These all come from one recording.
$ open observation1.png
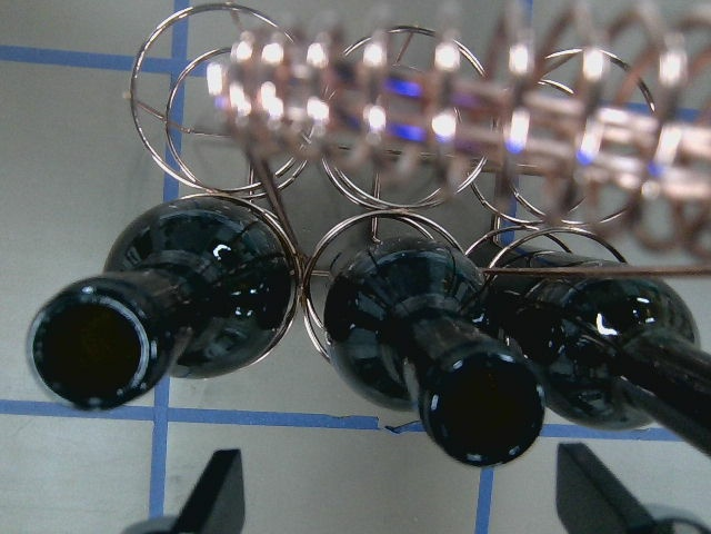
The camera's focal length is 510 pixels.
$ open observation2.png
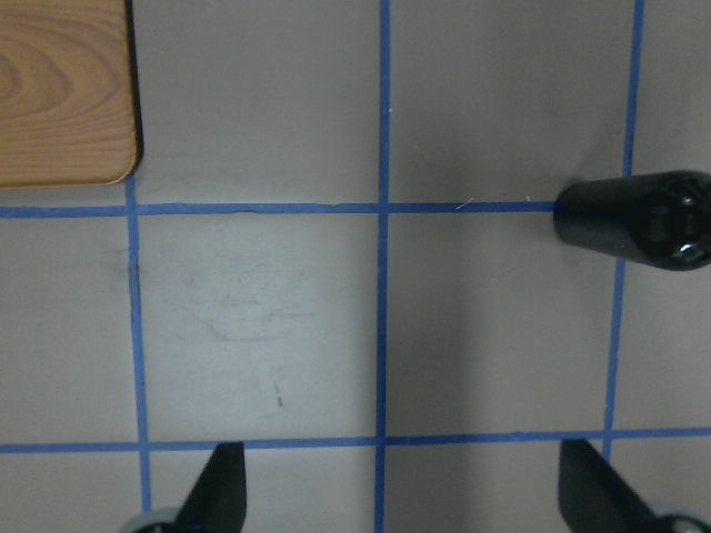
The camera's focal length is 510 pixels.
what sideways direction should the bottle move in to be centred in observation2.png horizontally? left
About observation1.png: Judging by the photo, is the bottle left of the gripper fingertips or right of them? left
